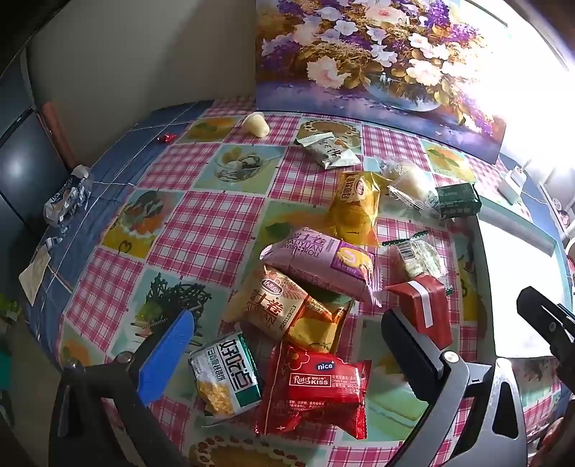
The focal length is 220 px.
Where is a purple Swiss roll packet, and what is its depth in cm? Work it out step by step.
Pixel: (334, 265)
Endpoints: (318, 286), (335, 238)
Size in pixels = √((335 − 318)² + (286 − 238)²) = 51 px
True size ≈ 4.4 cm
Depth = focal length × true size ÷ size in pixels = 220 × 4.4 ÷ 51 = 19.0 cm
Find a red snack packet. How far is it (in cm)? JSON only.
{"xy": [310, 386], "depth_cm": 12.4}
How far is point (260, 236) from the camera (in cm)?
24.4
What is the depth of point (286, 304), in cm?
16.3
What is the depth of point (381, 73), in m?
0.305
